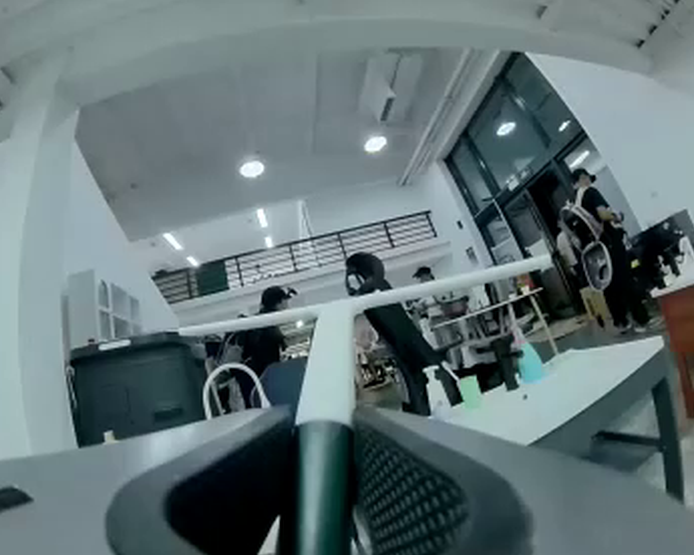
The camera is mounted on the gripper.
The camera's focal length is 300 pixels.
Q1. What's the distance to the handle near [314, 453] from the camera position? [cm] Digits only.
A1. 9.9

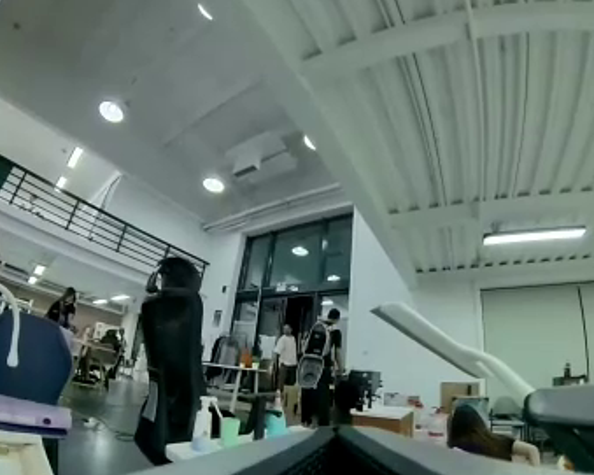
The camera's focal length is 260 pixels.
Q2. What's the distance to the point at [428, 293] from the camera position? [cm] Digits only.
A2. 401.0

